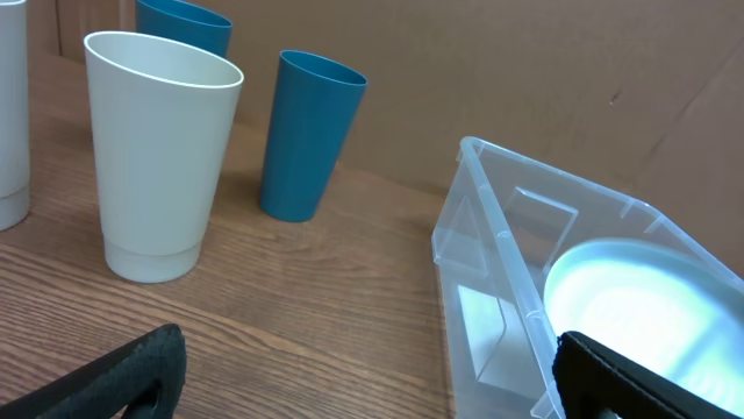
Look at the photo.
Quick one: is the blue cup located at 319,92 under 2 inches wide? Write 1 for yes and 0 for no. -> 0
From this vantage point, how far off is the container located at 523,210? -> 48.8 centimeters
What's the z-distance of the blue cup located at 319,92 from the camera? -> 34.0 centimeters
